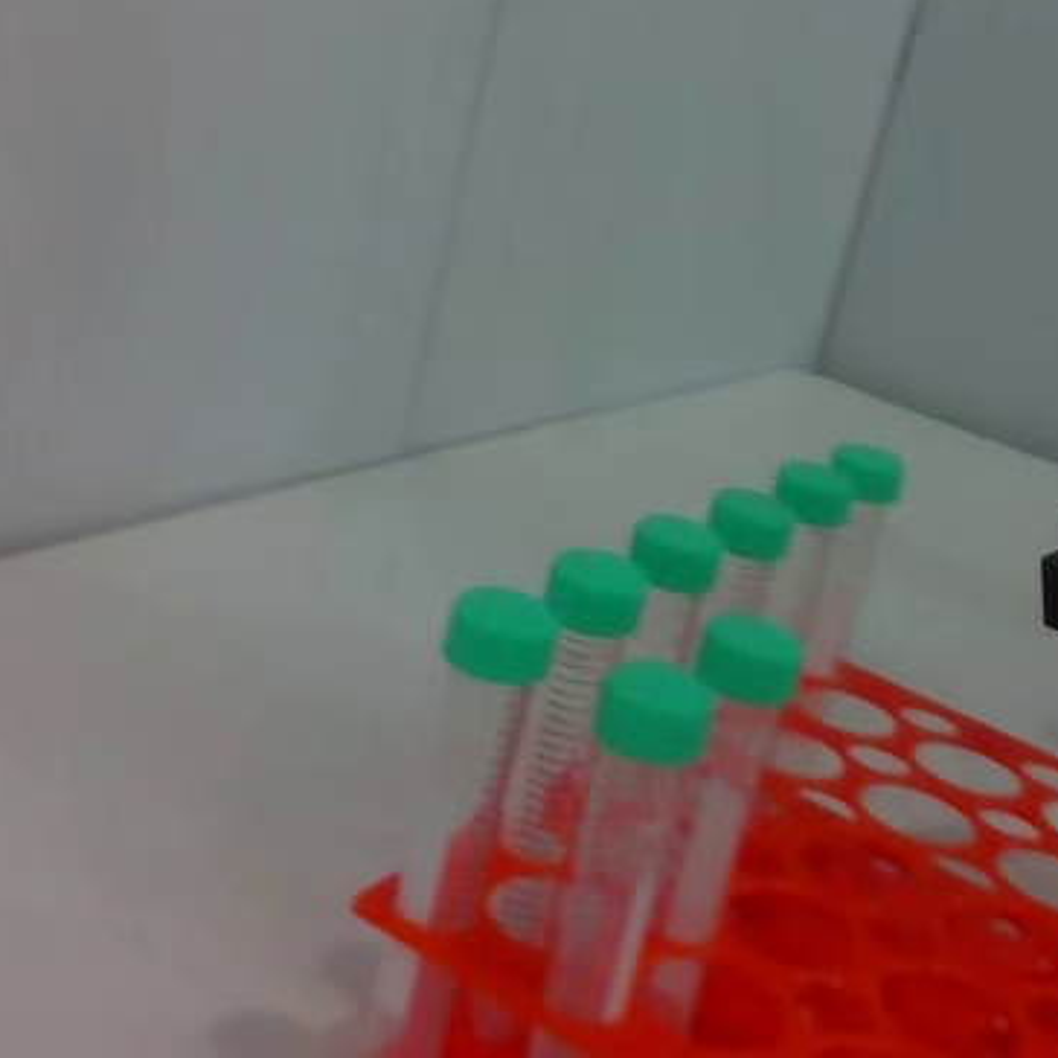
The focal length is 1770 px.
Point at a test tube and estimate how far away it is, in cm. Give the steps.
Location: (658, 710)
Edges: (582, 832), (670, 852)
Span in the image = sqrt((670 - 582)^2 + (852 - 832)^2) = 90 px
Real span: about 1.7 cm
Depth = focal length * real span / span in the image = 1770 * 1.7 / 90 = 33.4 cm
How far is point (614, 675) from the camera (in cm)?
32.9
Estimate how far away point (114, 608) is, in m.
0.556
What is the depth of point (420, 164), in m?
0.686
